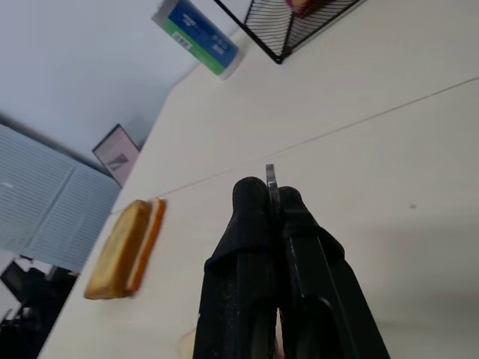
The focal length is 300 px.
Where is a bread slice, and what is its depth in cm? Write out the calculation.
Location: (110, 276)
Opposite edges: (104, 299), (144, 202)
Apparent span = sqrt((144 - 104)^2 + (299 - 202)^2) = 105 px
Actual span: about 14.0 cm
Distance = focal length * actual span / apparent span = 300 * 14.0 / 105 = 40.0 cm
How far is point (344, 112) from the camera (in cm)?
23.8
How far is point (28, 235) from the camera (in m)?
1.304
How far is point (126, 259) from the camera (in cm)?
38.3
